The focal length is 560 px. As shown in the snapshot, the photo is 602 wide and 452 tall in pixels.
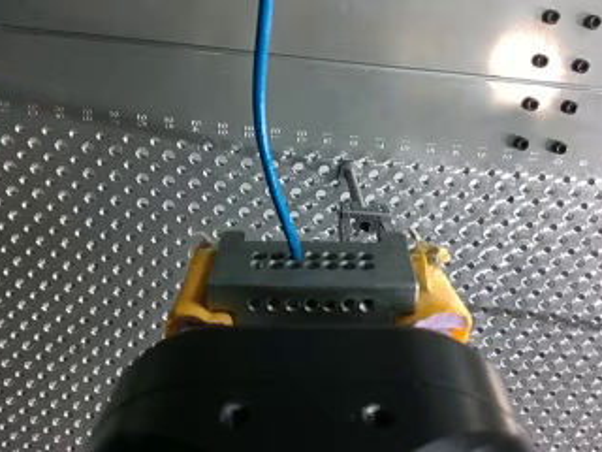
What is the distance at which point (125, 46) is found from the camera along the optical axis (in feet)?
1.413

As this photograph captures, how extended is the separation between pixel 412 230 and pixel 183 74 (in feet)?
0.731

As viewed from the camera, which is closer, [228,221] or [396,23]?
[396,23]

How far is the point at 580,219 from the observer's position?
47.0 cm

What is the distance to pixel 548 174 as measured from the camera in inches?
18.01

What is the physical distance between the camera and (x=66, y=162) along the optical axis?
0.461 m

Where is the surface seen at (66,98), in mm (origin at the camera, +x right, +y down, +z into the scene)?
(-180, -97, 445)

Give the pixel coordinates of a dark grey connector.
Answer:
[309, 274]

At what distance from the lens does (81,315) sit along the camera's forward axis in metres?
0.507

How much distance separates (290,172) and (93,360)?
0.254 m

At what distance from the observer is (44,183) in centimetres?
46.7

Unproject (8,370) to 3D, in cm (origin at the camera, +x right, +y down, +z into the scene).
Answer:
(-27.0, 13.3, 52.8)

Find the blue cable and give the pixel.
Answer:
[262, 121]

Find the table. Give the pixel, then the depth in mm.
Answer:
[55,189], 469 mm

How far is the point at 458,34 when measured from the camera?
42.4 cm

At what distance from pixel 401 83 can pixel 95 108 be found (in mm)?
237

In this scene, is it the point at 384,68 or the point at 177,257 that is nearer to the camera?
the point at 384,68

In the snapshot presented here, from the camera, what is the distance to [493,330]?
0.507m

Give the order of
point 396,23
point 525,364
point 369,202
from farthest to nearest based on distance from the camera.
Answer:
point 525,364 > point 369,202 > point 396,23

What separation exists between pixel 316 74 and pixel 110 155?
6.94 inches
